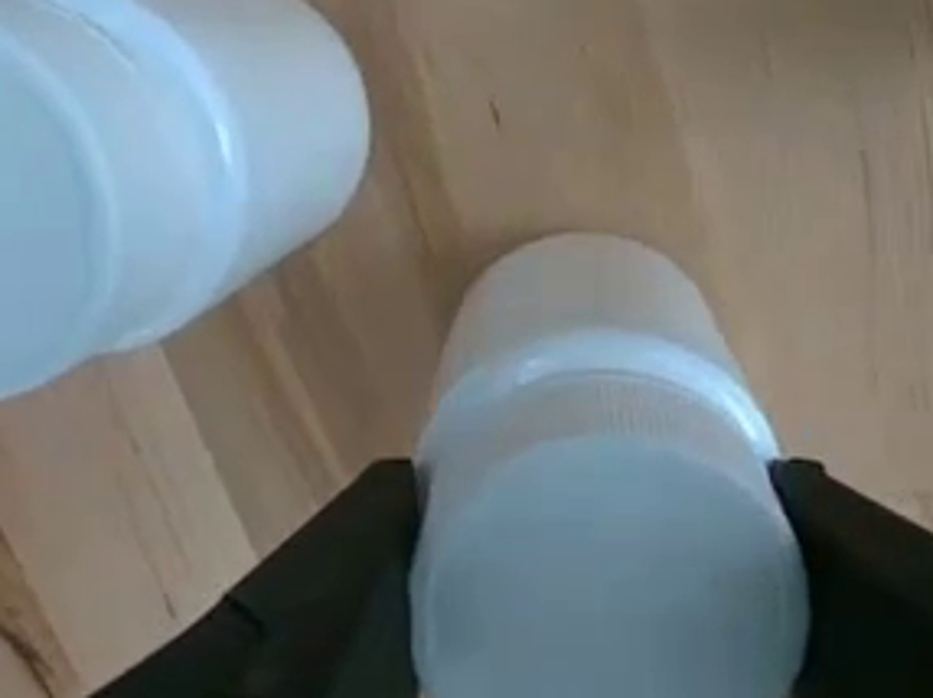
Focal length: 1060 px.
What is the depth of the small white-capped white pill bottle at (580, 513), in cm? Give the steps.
Real size ≈ 3.0 cm
Endpoints: (422, 513), (784, 513)
Apparent size = 784 - 422 = 362 px
Depth = focal length · real size / apparent size = 1060 · 3.0 / 362 = 8.8 cm
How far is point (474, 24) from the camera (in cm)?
14.8
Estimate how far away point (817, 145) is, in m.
0.145
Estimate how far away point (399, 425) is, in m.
0.168
